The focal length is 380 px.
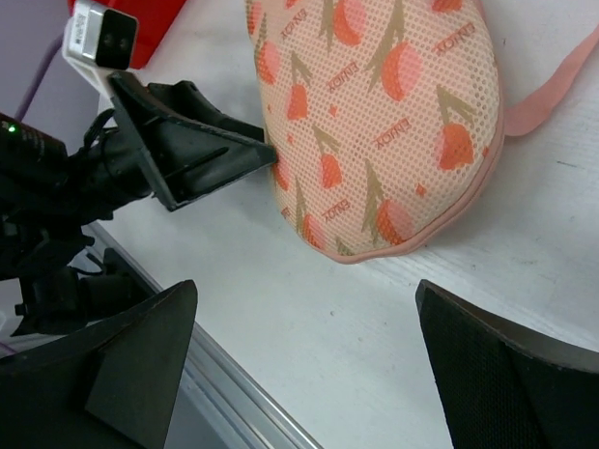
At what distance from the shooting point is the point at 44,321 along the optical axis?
439mm

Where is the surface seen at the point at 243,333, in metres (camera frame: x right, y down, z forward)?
(-0.058, 0.114, 0.395)

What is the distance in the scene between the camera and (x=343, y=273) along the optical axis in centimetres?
30.5

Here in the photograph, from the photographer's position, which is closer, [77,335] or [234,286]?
[77,335]

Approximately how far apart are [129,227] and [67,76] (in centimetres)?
30.1

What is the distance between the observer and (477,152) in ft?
0.597

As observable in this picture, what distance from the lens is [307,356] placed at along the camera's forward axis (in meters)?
0.333

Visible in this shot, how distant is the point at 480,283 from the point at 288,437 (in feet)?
0.766

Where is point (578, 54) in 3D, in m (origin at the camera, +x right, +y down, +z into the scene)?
(0.148, -0.090, 0.198)

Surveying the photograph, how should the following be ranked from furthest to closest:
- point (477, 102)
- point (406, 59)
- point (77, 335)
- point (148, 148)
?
1. point (148, 148)
2. point (406, 59)
3. point (477, 102)
4. point (77, 335)

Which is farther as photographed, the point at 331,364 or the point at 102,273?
the point at 102,273

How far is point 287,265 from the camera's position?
1.148 ft

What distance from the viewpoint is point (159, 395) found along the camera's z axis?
11.1 centimetres

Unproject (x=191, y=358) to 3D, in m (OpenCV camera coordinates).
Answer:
(-0.131, 0.163, 0.459)

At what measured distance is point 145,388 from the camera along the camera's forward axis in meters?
0.101

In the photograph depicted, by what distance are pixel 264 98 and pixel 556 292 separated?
22.0 centimetres

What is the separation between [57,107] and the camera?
26.20 inches

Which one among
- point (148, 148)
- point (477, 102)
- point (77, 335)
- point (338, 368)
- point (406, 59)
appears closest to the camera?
point (77, 335)

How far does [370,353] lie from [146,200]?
400 millimetres

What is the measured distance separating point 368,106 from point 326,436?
269mm

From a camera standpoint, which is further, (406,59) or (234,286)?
(234,286)

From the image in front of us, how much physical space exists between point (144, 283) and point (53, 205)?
263mm

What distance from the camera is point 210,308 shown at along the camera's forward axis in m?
0.437
